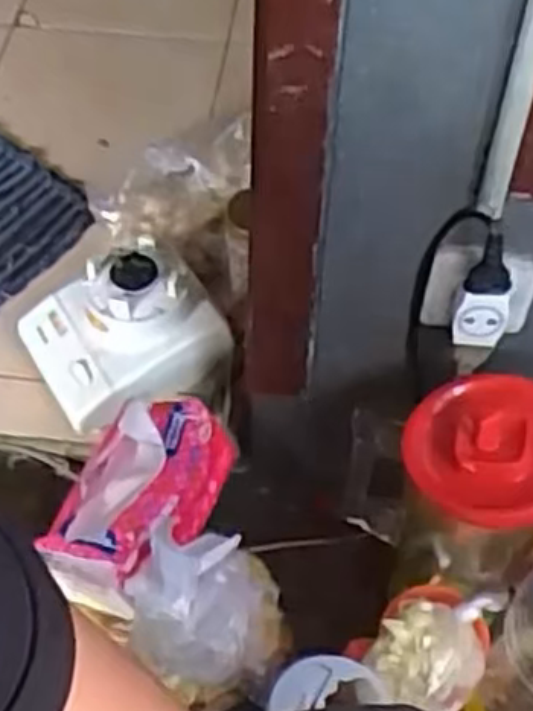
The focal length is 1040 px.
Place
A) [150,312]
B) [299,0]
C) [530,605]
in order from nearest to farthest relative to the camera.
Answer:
[299,0]
[530,605]
[150,312]

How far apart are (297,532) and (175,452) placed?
0.155m

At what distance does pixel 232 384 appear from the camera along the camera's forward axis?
3.167 ft

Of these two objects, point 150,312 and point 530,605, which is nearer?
point 530,605

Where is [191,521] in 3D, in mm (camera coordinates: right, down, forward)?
(-63, 140, 864)

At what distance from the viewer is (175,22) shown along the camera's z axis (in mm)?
1316

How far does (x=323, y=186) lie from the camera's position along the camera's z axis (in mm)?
707

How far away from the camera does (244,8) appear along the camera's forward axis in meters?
1.297

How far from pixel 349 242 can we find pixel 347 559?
1.051ft

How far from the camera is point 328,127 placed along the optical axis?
66.7 cm

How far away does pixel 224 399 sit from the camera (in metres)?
0.990

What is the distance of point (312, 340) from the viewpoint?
846 millimetres

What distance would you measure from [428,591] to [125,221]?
51.6cm

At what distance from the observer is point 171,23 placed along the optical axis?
4.338 feet

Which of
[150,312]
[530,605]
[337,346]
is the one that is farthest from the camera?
[150,312]

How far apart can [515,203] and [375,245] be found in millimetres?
106

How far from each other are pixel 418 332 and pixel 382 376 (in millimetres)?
64

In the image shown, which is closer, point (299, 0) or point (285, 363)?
point (299, 0)

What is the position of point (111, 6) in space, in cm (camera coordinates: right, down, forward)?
(-19.6, -44.0, 134.3)

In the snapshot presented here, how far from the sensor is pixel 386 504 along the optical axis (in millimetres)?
892

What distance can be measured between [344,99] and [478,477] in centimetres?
28.0

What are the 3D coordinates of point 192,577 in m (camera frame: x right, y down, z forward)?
(-0.058, 0.174, 0.802)

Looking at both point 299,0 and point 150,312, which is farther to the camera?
point 150,312
